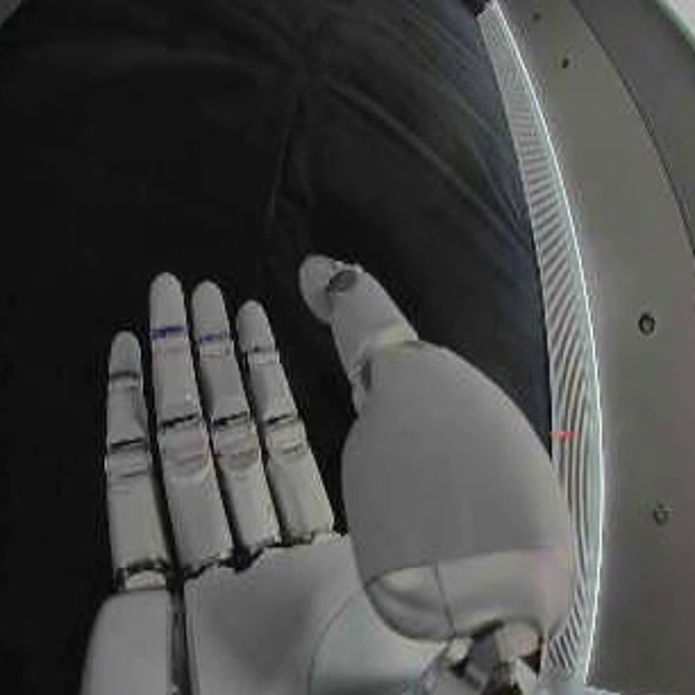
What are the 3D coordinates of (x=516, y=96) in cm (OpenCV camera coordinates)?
(131.2, -156.7, 189.0)

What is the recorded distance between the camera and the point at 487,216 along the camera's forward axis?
1282 millimetres

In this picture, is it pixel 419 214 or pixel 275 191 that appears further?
pixel 419 214

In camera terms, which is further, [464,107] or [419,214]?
[464,107]

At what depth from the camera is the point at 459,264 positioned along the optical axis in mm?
1042

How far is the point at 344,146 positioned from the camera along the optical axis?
2.623 ft

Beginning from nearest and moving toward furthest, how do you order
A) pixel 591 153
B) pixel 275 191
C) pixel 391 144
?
pixel 275 191 < pixel 391 144 < pixel 591 153

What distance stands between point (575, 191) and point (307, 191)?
165.4cm

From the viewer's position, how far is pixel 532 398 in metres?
1.22

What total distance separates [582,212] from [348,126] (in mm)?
1422

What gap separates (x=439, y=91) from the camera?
1.30 m

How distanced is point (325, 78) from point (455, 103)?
0.93 metres

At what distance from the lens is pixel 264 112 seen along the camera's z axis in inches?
25.70

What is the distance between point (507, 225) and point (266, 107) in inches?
50.19

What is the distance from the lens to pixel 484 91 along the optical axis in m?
1.81

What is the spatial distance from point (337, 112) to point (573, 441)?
149.1cm

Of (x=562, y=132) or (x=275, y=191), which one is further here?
(x=562, y=132)

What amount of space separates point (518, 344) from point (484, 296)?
28.5 cm

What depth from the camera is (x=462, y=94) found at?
4.902ft

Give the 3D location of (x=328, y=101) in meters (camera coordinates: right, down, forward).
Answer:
(-0.054, -0.580, 0.797)

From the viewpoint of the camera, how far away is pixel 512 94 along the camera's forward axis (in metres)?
1.93

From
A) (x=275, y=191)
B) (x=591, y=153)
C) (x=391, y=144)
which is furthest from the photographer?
(x=591, y=153)

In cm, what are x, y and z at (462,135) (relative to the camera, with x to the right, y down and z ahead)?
(56.6, -84.2, 133.0)
